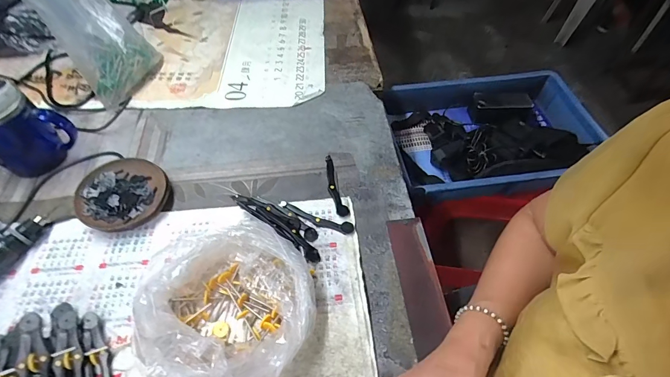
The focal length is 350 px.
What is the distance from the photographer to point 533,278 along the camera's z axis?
1.120 feet

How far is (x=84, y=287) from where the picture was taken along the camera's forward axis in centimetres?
43.8

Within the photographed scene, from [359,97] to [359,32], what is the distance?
0.675 feet

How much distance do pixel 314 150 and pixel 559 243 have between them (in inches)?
14.18

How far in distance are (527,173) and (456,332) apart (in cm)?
42.9

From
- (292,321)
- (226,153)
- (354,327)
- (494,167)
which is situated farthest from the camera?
(494,167)

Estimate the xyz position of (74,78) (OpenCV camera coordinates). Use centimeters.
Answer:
(-47.9, -20.2, 65.1)

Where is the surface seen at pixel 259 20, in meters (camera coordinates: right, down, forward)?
(-0.165, -0.368, 0.778)

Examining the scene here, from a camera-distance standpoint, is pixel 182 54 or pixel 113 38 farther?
pixel 182 54

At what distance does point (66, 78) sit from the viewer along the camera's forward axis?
0.66 metres

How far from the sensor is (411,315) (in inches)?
16.32

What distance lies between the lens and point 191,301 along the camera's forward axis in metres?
0.42

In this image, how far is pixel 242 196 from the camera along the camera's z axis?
508 millimetres

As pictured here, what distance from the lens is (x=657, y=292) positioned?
8.34 inches

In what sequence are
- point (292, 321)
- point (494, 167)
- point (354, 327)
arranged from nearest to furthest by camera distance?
point (292, 321) < point (354, 327) < point (494, 167)

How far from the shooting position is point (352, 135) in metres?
0.58

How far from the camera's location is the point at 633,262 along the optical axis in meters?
0.22

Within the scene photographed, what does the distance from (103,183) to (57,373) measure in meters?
0.24

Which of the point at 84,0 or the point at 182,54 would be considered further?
the point at 182,54

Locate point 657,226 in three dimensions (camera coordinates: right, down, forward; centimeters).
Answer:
(19.5, 2.3, 21.4)

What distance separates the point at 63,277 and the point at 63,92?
1.204ft

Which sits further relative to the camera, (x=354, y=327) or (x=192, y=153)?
(x=192, y=153)

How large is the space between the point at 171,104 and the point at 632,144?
0.64m
